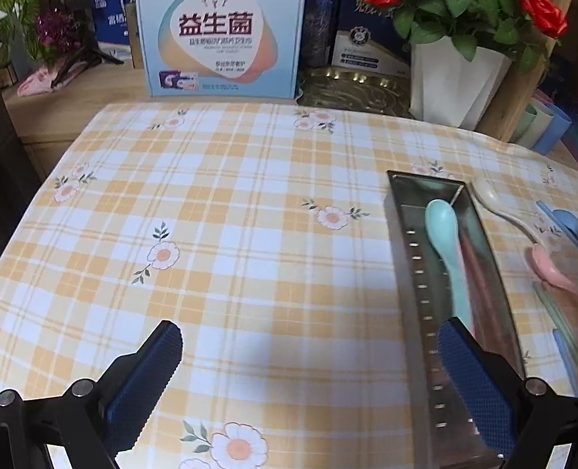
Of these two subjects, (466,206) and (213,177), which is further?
(213,177)

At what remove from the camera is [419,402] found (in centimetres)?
18.6

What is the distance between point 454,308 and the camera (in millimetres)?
241

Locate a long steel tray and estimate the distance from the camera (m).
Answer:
(405, 259), 0.242 m

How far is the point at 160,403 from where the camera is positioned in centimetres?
19.6

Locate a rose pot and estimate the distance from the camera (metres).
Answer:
[454, 84], 0.383 metres

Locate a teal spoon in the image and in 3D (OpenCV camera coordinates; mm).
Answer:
(446, 242), at (157, 9, 289)

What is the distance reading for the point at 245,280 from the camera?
0.267 metres

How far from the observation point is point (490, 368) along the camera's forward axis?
69 mm

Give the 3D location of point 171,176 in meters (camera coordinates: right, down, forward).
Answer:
(-0.135, -0.066, 0.341)

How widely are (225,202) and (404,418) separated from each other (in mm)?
260

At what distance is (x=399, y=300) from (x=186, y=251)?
0.196 metres

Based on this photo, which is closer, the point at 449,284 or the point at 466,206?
the point at 449,284

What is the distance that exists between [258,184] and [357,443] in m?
0.268

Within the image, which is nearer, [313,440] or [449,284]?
[313,440]

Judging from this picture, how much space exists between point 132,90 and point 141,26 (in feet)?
0.515

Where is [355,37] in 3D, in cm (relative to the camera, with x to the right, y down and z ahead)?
(13.7, -41.9, 56.8)

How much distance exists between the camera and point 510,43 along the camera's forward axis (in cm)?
26.1

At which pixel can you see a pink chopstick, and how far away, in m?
[476, 278], 0.265 m

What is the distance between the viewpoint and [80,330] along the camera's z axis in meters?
0.222

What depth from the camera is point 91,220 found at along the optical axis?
0.294 m
